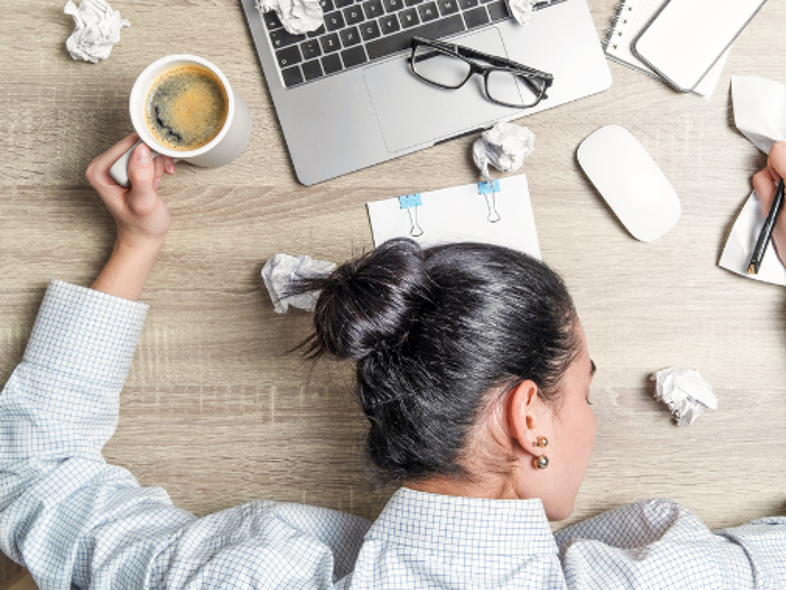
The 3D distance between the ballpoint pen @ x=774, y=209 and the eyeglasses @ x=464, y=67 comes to 302 mm.
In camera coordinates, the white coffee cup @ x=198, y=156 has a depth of 706 mm.
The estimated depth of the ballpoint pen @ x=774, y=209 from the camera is 746 mm.
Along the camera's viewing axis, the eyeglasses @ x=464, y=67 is 755 mm out.
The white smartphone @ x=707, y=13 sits 763 mm from the camera.
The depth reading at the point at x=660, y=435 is 754 mm.
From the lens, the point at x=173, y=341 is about 764 mm away.
